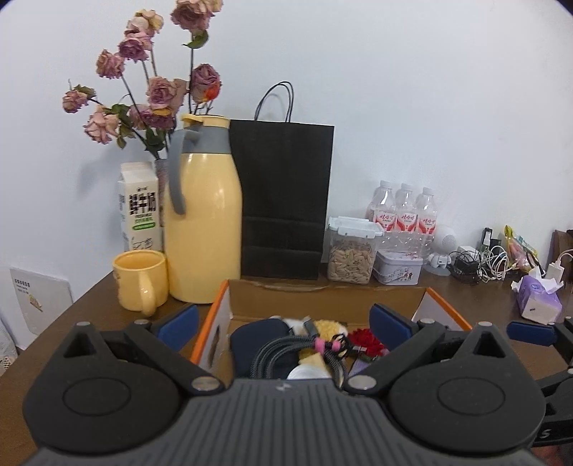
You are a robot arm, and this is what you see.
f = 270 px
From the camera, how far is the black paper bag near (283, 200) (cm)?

54.2 cm

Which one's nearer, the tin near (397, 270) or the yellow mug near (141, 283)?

the yellow mug

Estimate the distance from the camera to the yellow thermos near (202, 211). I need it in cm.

39.6 cm

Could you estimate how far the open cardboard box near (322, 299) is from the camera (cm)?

39.3 cm

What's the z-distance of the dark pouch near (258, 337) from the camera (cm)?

27.4 cm

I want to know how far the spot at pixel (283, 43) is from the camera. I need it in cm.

53.7 cm

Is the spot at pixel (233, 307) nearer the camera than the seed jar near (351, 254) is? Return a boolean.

true

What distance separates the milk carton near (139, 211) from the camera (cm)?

47.1 cm

